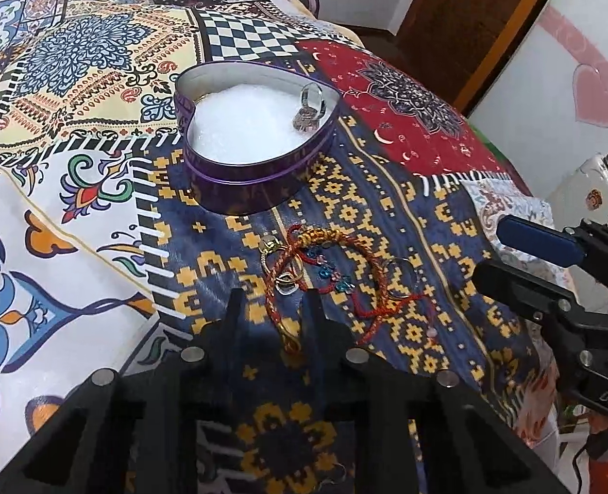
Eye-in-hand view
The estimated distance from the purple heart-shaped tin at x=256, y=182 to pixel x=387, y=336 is 0.092 m.
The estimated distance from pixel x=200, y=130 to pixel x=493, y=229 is 0.193 m.
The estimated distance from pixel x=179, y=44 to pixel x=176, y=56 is 0.017 m.
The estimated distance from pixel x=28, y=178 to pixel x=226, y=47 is 0.195 m.
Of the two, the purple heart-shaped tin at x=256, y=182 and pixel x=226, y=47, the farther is pixel x=226, y=47.
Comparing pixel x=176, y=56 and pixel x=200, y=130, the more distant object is pixel x=176, y=56.
